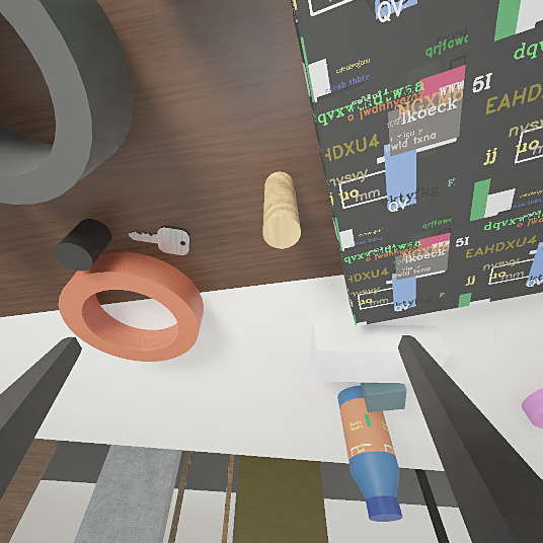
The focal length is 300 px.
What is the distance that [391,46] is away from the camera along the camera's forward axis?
126 mm

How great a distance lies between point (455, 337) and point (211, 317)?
0.236 m

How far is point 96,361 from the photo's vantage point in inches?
12.50

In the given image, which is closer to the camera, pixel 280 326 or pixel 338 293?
pixel 338 293

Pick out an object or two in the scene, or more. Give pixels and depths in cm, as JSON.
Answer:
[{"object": "book", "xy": [433, 139], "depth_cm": 15.1}, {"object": "key", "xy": [166, 239], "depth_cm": 21.3}, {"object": "block", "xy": [367, 352], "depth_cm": 25.5}, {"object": "cap", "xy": [83, 245], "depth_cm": 18.6}, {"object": "cylinder", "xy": [281, 212], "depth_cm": 14.4}, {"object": "cube", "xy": [384, 396], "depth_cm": 28.9}]

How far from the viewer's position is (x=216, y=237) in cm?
21.6

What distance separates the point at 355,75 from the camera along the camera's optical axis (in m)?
0.133

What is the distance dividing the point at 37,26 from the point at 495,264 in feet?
0.880

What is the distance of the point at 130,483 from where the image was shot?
1603mm

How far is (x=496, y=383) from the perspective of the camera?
0.343 m

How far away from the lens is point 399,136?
15.0 cm

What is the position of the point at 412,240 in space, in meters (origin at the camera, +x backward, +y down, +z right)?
(-0.190, -0.020, 0.090)

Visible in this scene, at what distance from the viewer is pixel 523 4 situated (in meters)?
0.118

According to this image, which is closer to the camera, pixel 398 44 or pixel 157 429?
pixel 398 44

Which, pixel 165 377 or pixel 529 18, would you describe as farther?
pixel 165 377

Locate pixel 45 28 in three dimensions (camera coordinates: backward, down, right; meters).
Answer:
(-0.102, -0.086, -0.080)

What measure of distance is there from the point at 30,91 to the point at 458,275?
0.283m

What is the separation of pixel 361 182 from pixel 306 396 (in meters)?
0.285
